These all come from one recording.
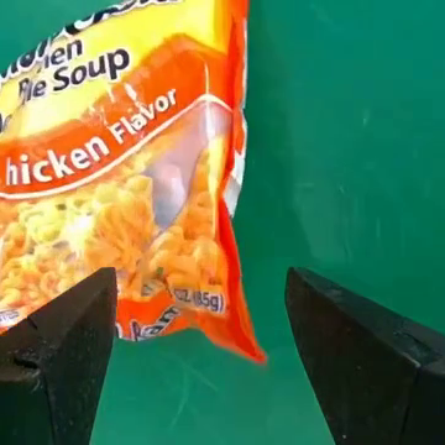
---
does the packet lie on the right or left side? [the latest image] left
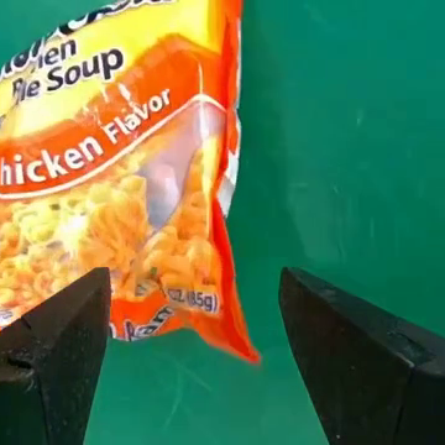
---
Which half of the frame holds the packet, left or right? left
